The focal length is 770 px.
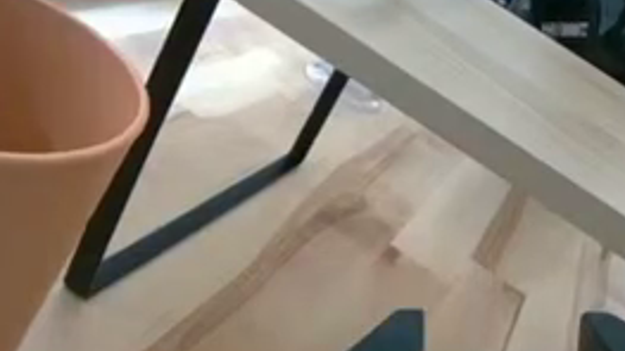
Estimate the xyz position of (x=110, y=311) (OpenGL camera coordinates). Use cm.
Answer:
(-7.0, -4.9, -28.6)

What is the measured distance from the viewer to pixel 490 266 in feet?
1.35

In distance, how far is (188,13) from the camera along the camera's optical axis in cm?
25.9

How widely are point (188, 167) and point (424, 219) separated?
0.426 ft

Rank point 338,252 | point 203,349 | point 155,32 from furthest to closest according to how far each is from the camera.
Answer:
point 155,32 > point 338,252 > point 203,349

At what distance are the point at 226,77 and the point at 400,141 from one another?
0.365 feet

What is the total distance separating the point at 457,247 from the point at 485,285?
27 mm

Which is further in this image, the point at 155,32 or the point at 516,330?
the point at 155,32

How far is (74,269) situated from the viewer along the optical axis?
0.29 metres

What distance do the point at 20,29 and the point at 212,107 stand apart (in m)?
0.20

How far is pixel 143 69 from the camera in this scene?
0.42 meters

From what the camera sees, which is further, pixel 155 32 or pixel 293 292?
pixel 155 32

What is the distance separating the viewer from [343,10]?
0.28 metres

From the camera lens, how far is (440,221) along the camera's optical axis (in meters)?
0.43

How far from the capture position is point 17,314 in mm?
209

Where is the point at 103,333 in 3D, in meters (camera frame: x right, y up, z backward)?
(-0.070, -0.055, -0.276)

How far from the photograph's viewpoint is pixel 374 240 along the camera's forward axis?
1.260 ft

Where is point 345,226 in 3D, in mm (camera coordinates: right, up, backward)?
(18, -26, -384)

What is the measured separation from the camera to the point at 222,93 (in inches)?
17.32

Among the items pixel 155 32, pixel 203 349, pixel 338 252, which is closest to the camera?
pixel 203 349

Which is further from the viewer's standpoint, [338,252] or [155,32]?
[155,32]

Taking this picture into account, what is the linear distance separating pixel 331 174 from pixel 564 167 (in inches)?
7.06

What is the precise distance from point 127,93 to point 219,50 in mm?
277
